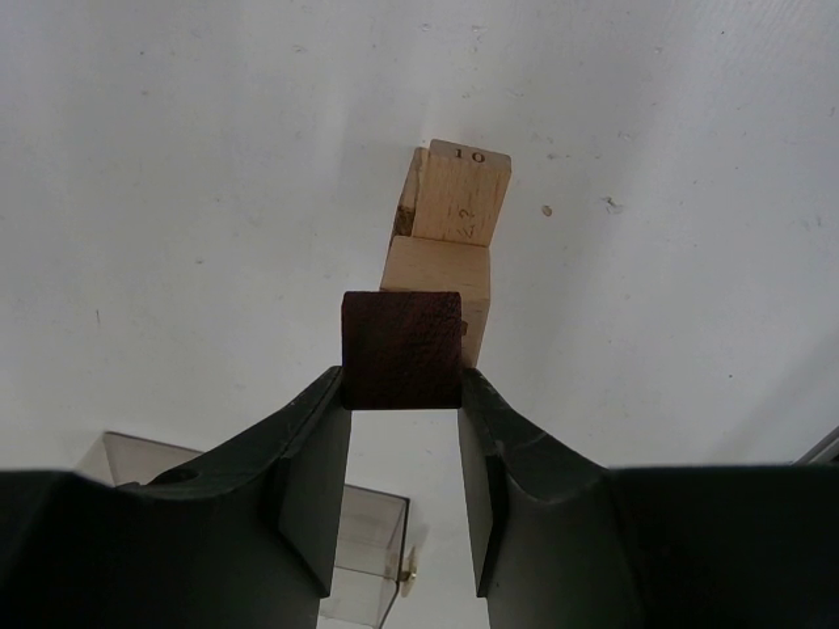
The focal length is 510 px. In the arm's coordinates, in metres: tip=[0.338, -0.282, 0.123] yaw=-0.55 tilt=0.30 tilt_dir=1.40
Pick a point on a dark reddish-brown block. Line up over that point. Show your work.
Dark reddish-brown block: pixel (403, 349)
Spot straight below the gripper: (436, 226)
Gap right in the image ≈ 0.003 m
Gap up in the image ≈ 0.022 m (measured parallel to the ground, though from here the point appears below the landing spot)
Image right, in the arm's axes = (cos(yaw), sin(yaw)) = (cos(-0.55), sin(-0.55)) = (0.853, -0.523)
Image up, in the arm's axes = (-sin(yaw), cos(yaw)) = (0.523, 0.853)
Move = gap right · image right + gap up · image up = 0.003 · (0.853, -0.523) + 0.022 · (0.523, 0.853) = (0.014, 0.017) m
Goal = tip + move = (0.338, -0.282) + (0.014, 0.017) = (0.352, -0.265) m
Length of the move = √(0.014² + 0.017²) = 0.022 m
Lined up before moving (within 0.02 m)? 0.022 ≥ 0.02, so no
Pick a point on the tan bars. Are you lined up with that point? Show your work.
Tan bars: pixel (446, 229)
Spot straight below the gripper: (436, 226)
Gap right in the image ≈ 0.009 m
Gap up in the image ≈ 0.033 m
Image right, in the arm's axes = (cos(yaw), sin(yaw)) = (cos(-0.55), sin(-0.55)) = (0.853, -0.523)
Image up, in the arm's axes = (-sin(yaw), cos(yaw)) = (0.523, 0.853)
Move = gap right · image right + gap up · image up = 0.009 · (0.853, -0.523) + 0.033 · (0.523, 0.853) = (0.025, 0.023) m
Goal = tip + move = (0.338, -0.282) + (0.025, 0.023) = (0.363, -0.259) m
Length of the move = √(0.025² + 0.023²) = 0.034 m
Lined up (within 0.02 m)? 0.034 ≥ 0.02, so no
